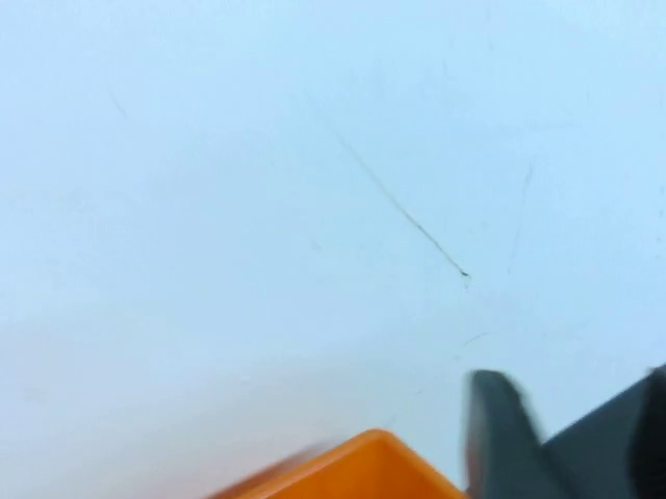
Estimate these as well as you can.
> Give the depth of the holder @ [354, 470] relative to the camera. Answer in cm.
Approximately 30.0 centimeters.
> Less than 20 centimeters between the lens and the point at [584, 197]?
No.
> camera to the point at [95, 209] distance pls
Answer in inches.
Approximately 8.6 inches.
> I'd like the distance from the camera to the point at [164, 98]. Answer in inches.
Approximately 8.5 inches.
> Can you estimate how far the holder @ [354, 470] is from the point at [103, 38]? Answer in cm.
Approximately 21.4 centimeters.
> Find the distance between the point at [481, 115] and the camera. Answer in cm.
Approximately 29.3 centimeters.
